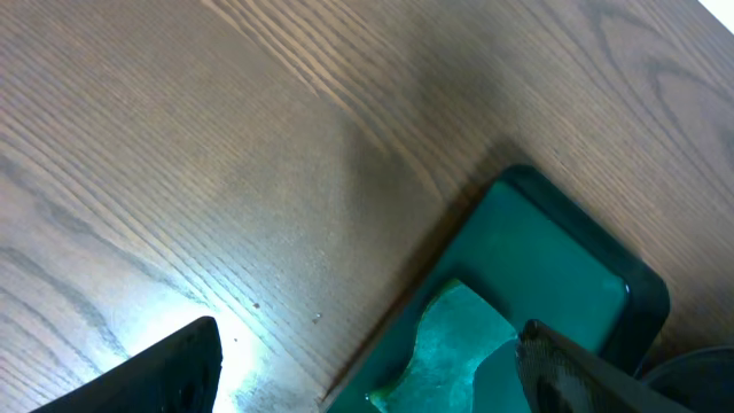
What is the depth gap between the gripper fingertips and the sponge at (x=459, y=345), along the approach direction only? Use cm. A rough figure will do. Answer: Roughly 14 cm.
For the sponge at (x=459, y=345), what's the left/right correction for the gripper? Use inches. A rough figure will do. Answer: 3 in right.
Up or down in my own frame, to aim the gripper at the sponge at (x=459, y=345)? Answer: Down.
